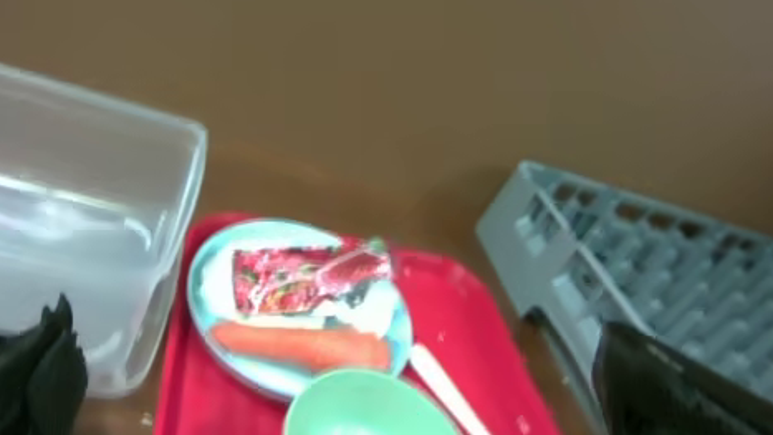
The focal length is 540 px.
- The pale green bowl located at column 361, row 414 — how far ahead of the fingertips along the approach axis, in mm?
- 173 mm forward.
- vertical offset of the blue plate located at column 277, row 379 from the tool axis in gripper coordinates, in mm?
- For the arm to point straight at the blue plate located at column 277, row 379, its up/down shift in the gripper's frame is 231 mm down.
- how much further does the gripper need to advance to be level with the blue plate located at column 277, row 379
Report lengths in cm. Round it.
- 20 cm in the pointing direction.
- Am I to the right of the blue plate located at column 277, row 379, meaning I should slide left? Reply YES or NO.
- YES.
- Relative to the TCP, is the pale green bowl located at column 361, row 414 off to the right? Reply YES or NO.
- YES.
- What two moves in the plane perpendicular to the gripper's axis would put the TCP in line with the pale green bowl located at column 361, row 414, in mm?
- The gripper should go 15 mm right and 236 mm down.
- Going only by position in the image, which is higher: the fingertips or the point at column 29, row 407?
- In the image, the fingertips appear higher than the point at column 29, row 407.
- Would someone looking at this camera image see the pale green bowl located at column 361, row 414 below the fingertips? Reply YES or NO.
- YES.
